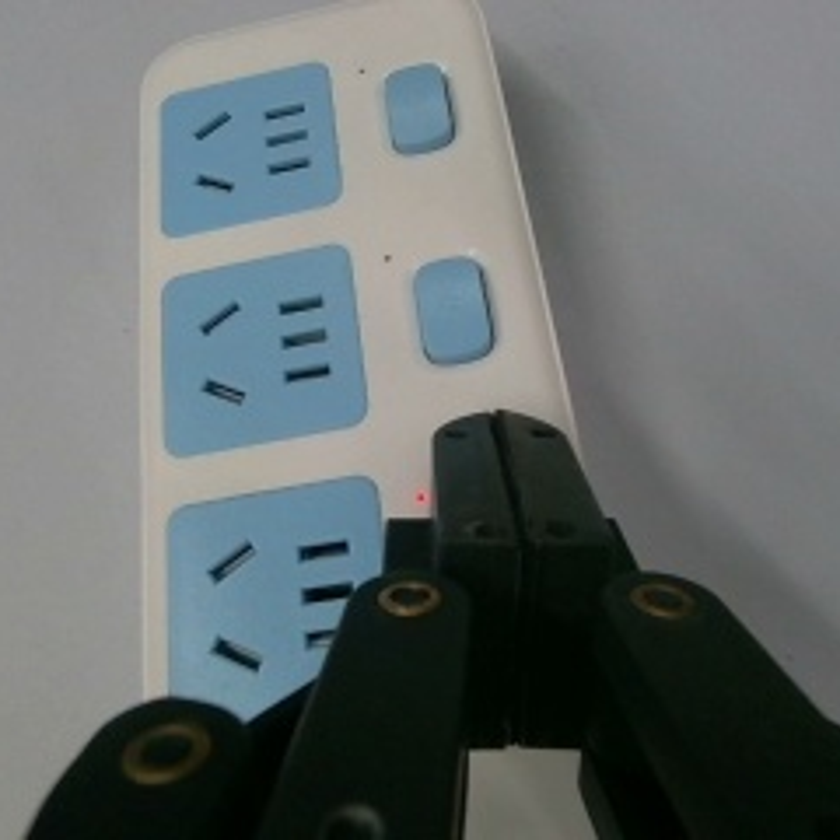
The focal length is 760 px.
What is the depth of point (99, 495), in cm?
15.6
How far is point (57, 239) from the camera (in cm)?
18.0
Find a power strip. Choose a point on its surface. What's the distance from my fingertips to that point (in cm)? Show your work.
Where the fingertips would meet: pixel (475, 464), depth ~ 11.2 cm
Power strip: pixel (348, 313), depth ~ 12.6 cm
Ahead = object depth - fingertip depth = 12.6 - 11.2 = 1.4 cm
Right of the fingertips ~ -2.0 cm
Down from the fingertips ~ -2.4 cm
Distance = sqrt(ahead**2 + right**2 + down**2) = sqrt(1.4**2 + (-2.0)**2 + (-2.4)**2) = 3.4 cm
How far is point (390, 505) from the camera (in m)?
0.115
